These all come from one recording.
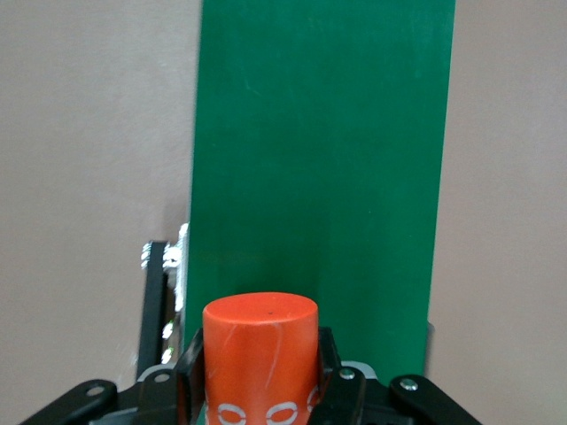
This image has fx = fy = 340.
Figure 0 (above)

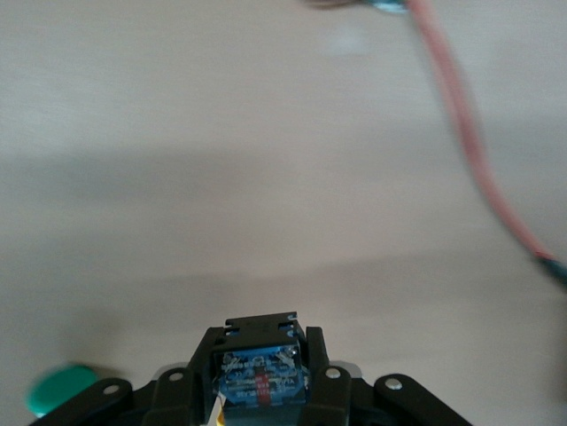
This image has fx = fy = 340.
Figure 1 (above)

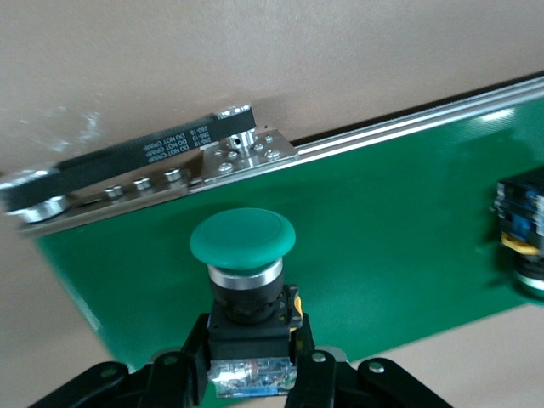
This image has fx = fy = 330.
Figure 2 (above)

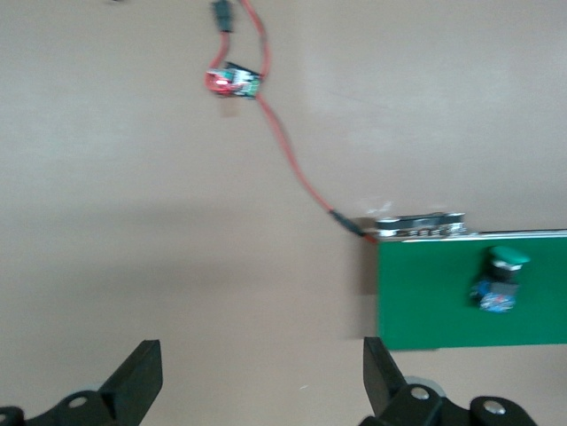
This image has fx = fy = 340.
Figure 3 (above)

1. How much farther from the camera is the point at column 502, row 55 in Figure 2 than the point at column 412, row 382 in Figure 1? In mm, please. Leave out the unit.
118
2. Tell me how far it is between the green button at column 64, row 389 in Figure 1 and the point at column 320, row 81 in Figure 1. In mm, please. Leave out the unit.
256
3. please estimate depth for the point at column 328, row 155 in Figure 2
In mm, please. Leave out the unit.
161
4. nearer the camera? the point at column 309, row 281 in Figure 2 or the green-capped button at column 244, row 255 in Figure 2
green-capped button at column 244, row 255 in Figure 2
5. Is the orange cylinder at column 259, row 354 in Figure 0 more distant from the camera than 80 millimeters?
Yes.
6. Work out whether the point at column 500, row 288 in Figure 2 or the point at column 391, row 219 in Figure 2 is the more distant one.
point at column 500, row 288 in Figure 2
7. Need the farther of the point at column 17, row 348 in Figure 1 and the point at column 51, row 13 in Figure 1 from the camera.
point at column 17, row 348 in Figure 1
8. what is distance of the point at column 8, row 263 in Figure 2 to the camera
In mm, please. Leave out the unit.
222
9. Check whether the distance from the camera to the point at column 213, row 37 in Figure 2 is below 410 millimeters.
Yes.
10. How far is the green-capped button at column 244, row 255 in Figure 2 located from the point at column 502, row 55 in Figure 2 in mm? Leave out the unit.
238
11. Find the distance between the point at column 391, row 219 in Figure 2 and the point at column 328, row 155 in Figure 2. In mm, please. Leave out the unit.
55
